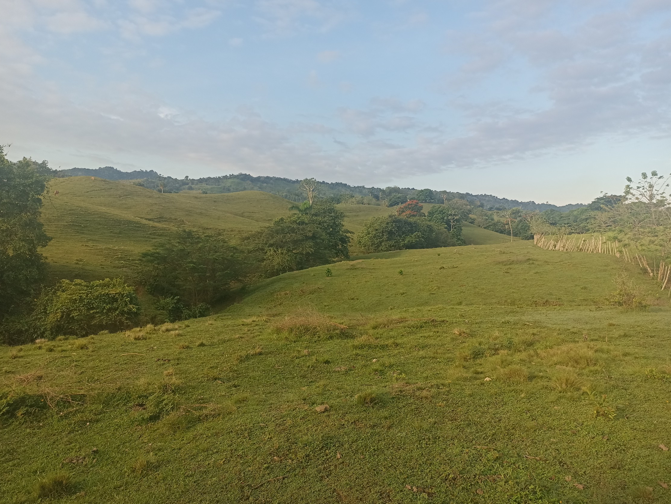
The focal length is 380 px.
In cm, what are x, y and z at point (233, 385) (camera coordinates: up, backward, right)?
(-357, -1018, -272)

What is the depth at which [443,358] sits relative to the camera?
40.3 feet

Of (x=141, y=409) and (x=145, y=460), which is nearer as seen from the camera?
(x=145, y=460)

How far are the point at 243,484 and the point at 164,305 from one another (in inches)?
981

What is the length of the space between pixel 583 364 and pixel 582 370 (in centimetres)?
54

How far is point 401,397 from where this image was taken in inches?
354

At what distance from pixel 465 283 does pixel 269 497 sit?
28.2 m

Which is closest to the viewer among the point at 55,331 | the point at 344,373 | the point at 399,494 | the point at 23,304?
the point at 399,494

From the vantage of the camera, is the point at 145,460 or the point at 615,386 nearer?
the point at 145,460

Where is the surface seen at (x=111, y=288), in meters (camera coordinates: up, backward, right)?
(-2.08, -21.86, -12.80)

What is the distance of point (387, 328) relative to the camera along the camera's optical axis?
52.7 ft

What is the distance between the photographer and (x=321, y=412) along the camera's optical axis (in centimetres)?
832

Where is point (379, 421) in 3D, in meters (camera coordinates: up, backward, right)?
(-3.51, -7.89, 0.91)

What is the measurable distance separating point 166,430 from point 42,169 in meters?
34.3

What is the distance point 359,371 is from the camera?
11.2m

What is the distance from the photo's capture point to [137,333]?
1586 centimetres

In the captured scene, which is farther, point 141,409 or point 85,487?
point 141,409

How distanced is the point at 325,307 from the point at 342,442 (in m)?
21.0

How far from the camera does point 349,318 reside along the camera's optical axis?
19394 millimetres

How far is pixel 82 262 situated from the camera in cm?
3937

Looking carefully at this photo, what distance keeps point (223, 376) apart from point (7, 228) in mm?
25613

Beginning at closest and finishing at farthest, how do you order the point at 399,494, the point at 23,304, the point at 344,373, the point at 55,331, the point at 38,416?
1. the point at 399,494
2. the point at 38,416
3. the point at 344,373
4. the point at 55,331
5. the point at 23,304

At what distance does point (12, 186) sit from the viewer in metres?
28.4
